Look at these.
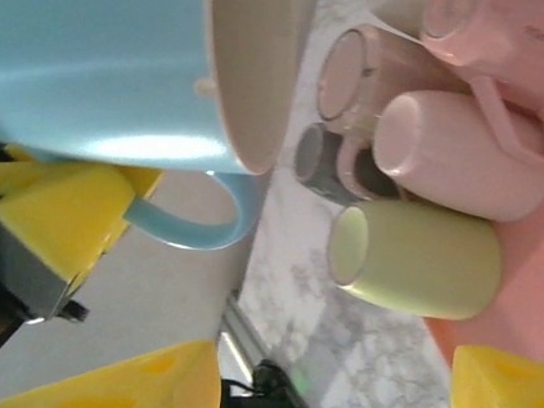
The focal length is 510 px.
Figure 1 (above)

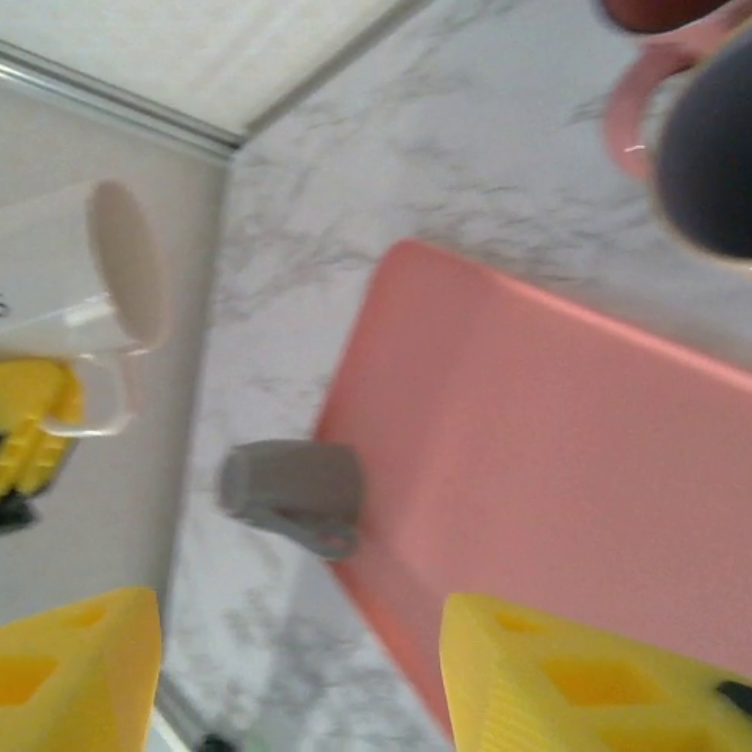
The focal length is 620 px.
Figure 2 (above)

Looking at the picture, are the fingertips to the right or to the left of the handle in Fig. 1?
left
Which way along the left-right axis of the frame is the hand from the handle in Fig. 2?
left
